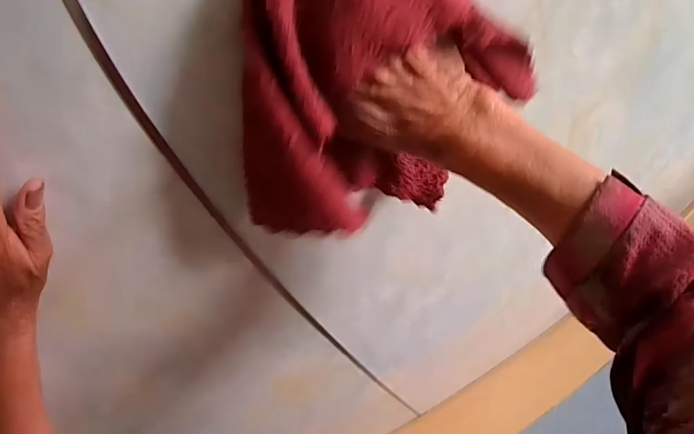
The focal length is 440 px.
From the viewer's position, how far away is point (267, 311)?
1.323ft

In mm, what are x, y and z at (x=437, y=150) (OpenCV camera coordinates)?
(54, -39, 257)

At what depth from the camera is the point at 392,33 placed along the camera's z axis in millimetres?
211

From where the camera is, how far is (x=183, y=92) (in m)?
0.224

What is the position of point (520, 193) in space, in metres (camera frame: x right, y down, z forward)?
(0.106, -0.013, 0.256)

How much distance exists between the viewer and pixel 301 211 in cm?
25.0

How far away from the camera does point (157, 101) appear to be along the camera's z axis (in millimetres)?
220

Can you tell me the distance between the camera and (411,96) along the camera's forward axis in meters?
0.241

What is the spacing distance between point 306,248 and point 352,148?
9.9 centimetres

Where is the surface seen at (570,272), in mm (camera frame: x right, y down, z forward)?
(147, 41, 268)

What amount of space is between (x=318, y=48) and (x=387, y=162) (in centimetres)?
13.4

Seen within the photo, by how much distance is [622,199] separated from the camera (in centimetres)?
23.4

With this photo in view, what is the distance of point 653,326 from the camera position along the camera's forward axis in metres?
0.213

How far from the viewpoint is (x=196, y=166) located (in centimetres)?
26.4
